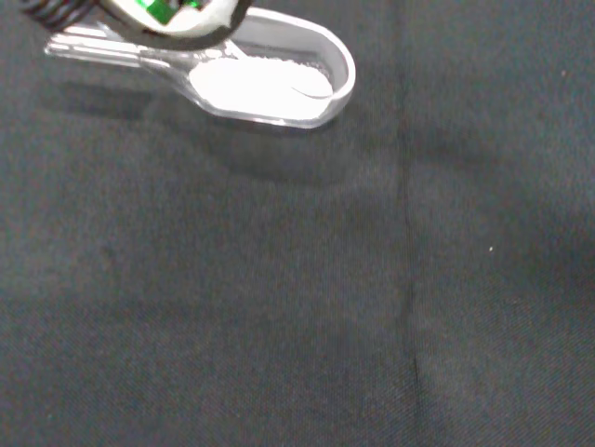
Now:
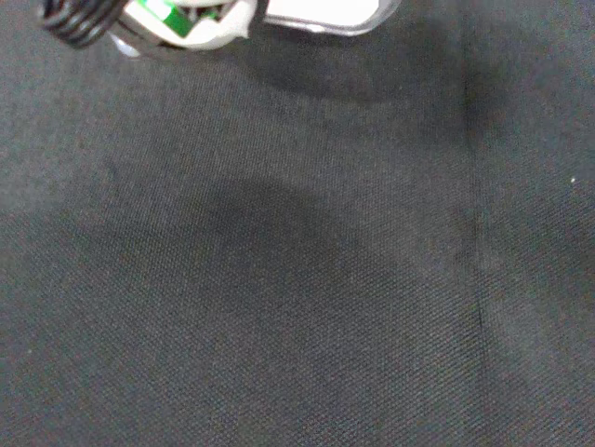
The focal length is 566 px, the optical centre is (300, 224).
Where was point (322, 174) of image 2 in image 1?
[286, 252]
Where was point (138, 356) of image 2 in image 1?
[140, 417]
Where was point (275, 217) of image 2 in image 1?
[248, 291]
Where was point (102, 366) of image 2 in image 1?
[111, 427]
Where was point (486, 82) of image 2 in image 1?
[421, 165]
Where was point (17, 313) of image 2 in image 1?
[38, 385]
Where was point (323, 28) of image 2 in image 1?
[283, 122]
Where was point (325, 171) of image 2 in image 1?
[289, 249]
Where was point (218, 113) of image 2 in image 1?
[198, 201]
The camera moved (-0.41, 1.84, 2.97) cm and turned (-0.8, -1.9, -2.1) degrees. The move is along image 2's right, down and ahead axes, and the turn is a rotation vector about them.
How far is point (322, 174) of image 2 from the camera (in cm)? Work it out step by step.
In image 1: (286, 252)
Lens distortion: small
Without the rotation = (286, 252) rotated by (0.8, 1.9, 2.1) degrees = (304, 244)
Disparity in y = 244 - 174 = 70 px
Pixels from centre = 244 - 224 = 20 px
Depth = (focal length * move down - pixels from centre * move ahead) / disparity = (566 * 1.84 - 20 * 2.97) / 70 = (1041.44 - 59.4) / 70 = 982.04 / 70 = 14.0 cm
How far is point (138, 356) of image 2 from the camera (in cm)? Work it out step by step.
In image 1: (140, 417)
Lens distortion: small
Without the rotation = (140, 417) rotated by (0.8, 1.9, 2.1) degrees = (154, 401)
Disparity in y = 401 - 356 = 45 px
Pixels from centre = 401 - 224 = 177 px
Depth = (focal length * move down - pixels from centre * move ahead) / disparity = (566 * 1.84 - 177 * 2.97) / 45 = (1041.44 - 525.69) / 45 = 515.75 / 45 = 11.5 cm
